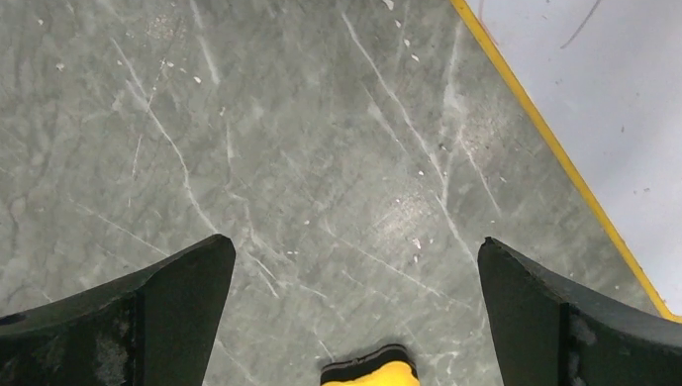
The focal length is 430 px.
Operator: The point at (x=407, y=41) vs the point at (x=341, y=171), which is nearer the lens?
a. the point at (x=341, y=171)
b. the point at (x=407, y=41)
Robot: b.
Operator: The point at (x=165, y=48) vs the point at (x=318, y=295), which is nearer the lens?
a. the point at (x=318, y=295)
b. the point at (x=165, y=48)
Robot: b.
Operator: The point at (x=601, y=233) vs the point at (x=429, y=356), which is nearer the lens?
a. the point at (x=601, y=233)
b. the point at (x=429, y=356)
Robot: a.
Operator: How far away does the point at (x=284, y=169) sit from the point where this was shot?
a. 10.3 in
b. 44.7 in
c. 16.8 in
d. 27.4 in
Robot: a.
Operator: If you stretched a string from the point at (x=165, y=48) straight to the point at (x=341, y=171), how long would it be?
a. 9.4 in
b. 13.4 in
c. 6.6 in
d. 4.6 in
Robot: d.
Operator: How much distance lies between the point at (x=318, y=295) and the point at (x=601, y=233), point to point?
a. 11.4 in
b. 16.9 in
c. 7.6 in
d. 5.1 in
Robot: c.
